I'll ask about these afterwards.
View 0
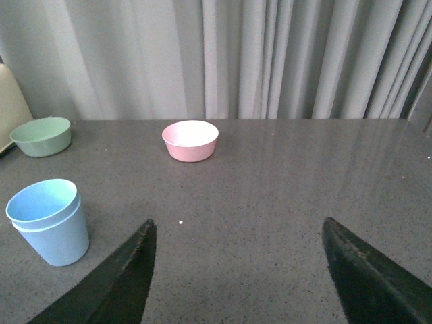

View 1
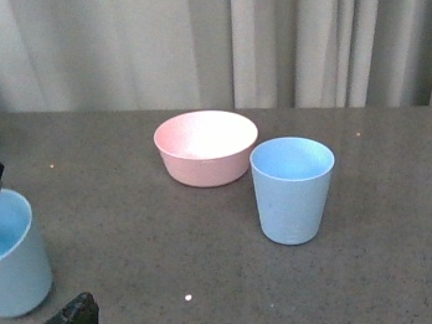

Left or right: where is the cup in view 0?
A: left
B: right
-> A
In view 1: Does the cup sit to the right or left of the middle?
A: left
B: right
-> B
